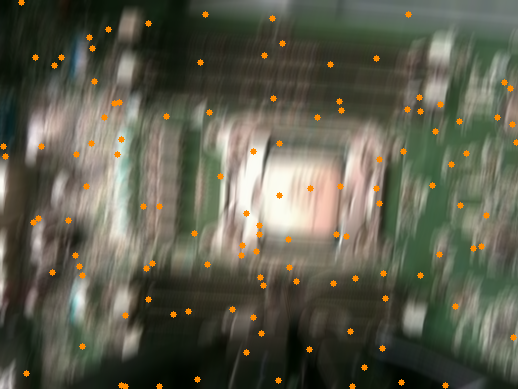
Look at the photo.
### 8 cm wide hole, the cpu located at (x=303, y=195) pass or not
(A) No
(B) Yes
B

